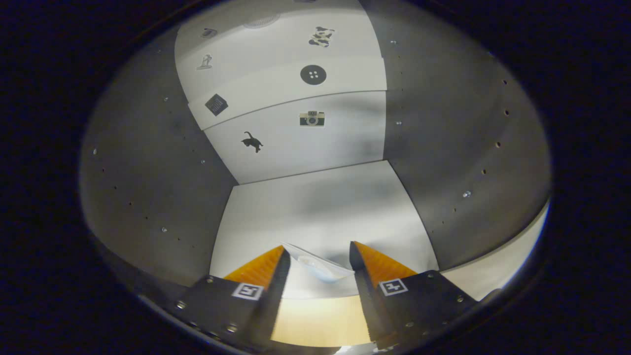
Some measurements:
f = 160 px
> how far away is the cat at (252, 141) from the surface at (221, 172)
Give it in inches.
4.1in
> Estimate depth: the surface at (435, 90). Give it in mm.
102mm
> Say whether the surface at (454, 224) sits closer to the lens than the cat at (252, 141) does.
yes
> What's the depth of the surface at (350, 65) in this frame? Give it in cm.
18.1cm
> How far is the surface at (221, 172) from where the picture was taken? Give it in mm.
295mm
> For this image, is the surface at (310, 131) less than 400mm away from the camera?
yes
